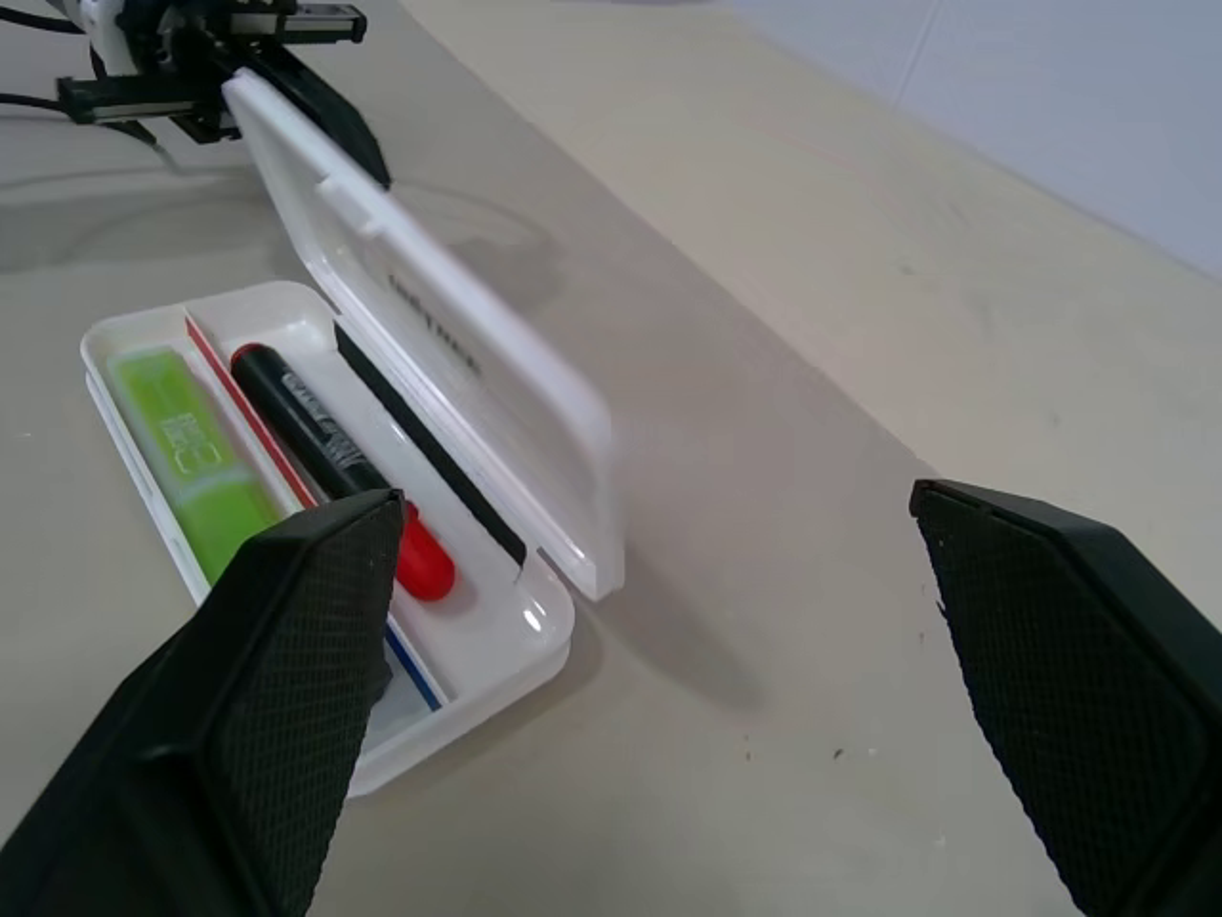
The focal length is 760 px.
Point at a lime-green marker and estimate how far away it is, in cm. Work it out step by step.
Pixel: (218, 501)
Opposite edges: (153, 475), (227, 436)
Size in the image = sqrt((227 - 153)^2 + (475 - 436)^2) = 84 px
Real size: about 2.5 cm
Distance = focal length * real size / size in the image = 760 * 2.5 / 84 = 22.6 cm
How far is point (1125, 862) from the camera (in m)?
0.062
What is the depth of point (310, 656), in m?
0.071
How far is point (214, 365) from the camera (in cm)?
27.5
